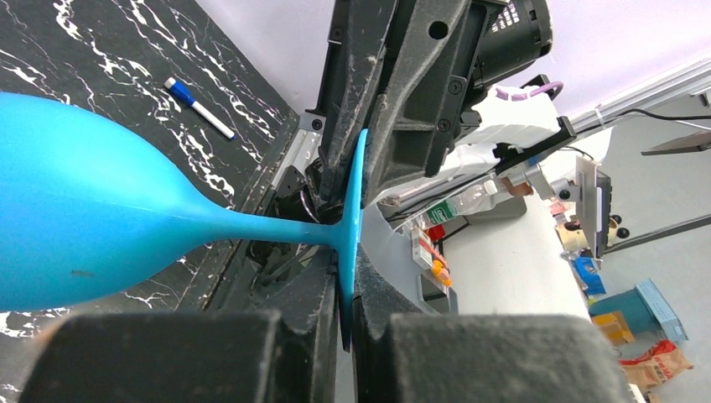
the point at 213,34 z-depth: 590 millimeters
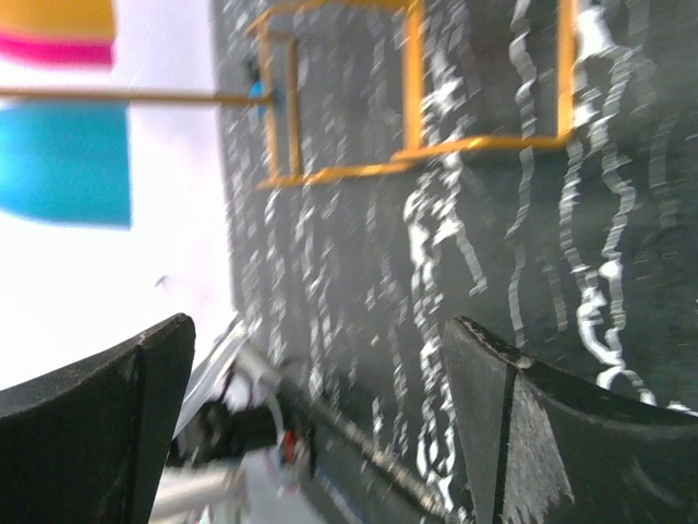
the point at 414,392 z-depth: 348 millimeters
